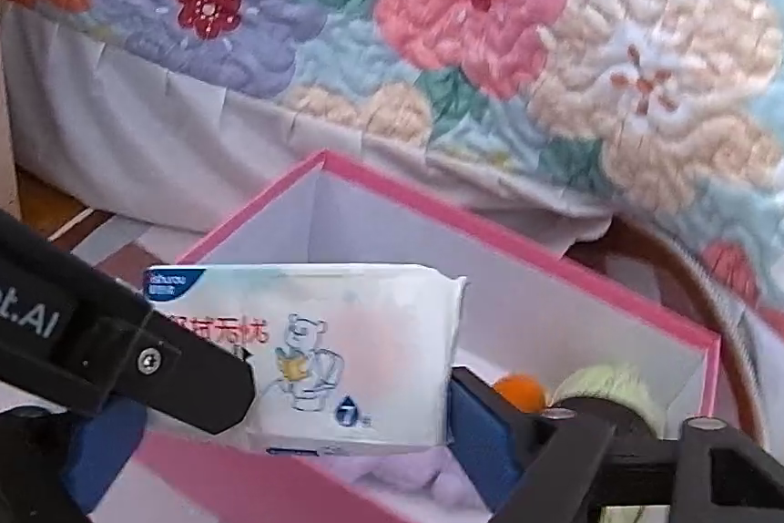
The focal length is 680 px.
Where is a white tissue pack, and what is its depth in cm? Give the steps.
Pixel: (349, 346)
Opposite edges: (305, 264), (305, 454)
Span in the image = 454 − 264 = 190 px
Physical span ≈ 4.1 cm
Distance = focal length × physical span / span in the image = 680 × 4.1 / 190 = 14.7 cm
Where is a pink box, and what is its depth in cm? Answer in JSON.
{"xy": [546, 318], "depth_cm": 40.1}
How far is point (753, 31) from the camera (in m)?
0.259
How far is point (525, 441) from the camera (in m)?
0.100
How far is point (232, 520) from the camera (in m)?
0.340
